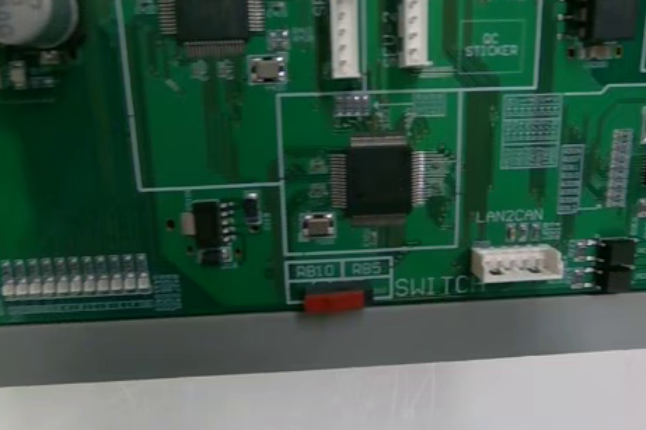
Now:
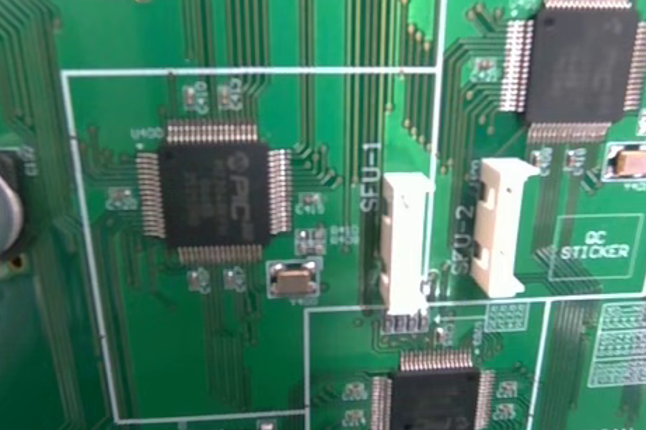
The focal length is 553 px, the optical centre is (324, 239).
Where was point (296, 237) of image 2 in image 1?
[268, 36]
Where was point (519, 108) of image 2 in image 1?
out of view
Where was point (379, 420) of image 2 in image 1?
[337, 193]
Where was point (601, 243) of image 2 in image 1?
[495, 43]
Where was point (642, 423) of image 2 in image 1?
[550, 205]
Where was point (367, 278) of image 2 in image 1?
[321, 69]
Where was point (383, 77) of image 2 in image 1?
out of view
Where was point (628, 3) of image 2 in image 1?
out of view
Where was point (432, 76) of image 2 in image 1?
out of view
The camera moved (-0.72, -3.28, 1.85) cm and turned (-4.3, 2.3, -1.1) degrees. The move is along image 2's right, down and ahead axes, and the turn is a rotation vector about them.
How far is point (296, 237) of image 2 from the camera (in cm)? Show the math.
Same point in image 1: (268, 36)
Lens distortion: small
Corrected for the turn = (268, 36) rotated by (4.3, -2.3, 1.1) degrees = (248, -15)
Shift in y = -15 − 237 = -252 px
Pixels from centre = -15 − 239 = -254 px
Depth = (focal length × move down − pixels from centre × move ahead) ÷ shift = (553 × (-3.28) − (-254) × 1.85) ÷ (-252) = (-1813.84 − (-469.9)) ÷ (-252) = -1343.94 ÷ (-252) = 5.3 cm
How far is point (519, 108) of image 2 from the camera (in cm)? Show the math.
Same point in image 1: out of view, so can't triangulate
Depth by eye ≈ 5.0 cm
